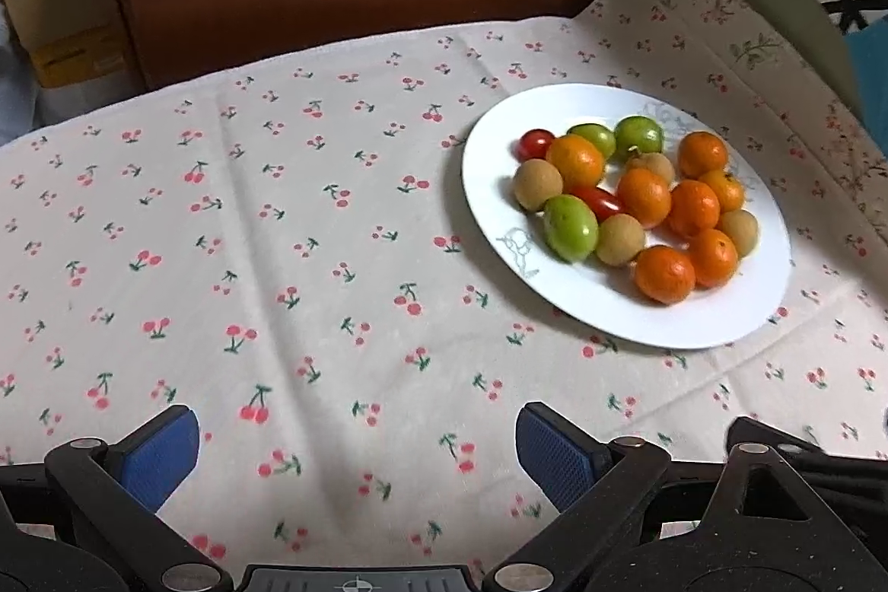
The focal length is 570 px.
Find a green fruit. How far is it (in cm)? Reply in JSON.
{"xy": [571, 228], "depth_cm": 26.0}
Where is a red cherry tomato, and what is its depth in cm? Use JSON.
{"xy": [600, 201], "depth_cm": 27.6}
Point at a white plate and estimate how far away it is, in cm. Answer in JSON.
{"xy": [596, 294], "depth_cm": 25.6}
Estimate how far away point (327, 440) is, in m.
0.228
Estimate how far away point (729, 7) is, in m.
0.318
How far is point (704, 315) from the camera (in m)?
0.245
